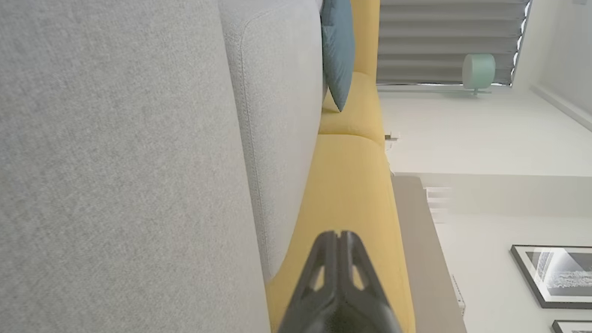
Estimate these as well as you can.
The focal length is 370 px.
Question: Which is farther away in this picture, the teal pillow at pixel x=338, y=33 or the spot at pixel x=454, y=117?
Answer: the spot at pixel x=454, y=117

Question: How far from the camera would you say the spot at pixel x=401, y=18 is?
Answer: 3.521 m

Question: What's the depth to the spot at pixel x=242, y=322?
Answer: 0.394 m

Question: Give me the depth of the spot at pixel x=214, y=237.
Answer: 0.328 m

Question: What is the distance between the spot at pixel x=70, y=213 and the teal pillow at pixel x=338, y=33, measured point to point?
Answer: 1.633 m

Question: How far away does the spot at pixel x=371, y=100 sit from the point where this was shot?
Answer: 2.206 m

Question: What depth would a depth sensor at the camera report for the spot at pixel x=70, y=213?
Answer: 0.174 m

Question: does the spot at pixel x=26, y=137 sit further than 0.36 m away from the lens
Answer: no

